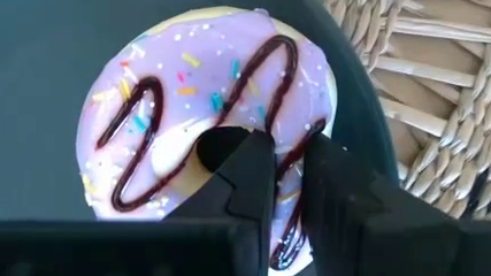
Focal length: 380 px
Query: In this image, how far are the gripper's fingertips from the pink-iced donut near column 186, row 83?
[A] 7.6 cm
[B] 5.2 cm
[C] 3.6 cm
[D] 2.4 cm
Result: [C] 3.6 cm
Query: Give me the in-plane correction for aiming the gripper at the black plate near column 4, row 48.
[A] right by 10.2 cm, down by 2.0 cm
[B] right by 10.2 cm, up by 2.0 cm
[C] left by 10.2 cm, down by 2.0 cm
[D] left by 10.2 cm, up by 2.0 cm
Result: [D] left by 10.2 cm, up by 2.0 cm
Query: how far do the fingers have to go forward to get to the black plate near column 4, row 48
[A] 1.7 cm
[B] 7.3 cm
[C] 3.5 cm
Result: [C] 3.5 cm
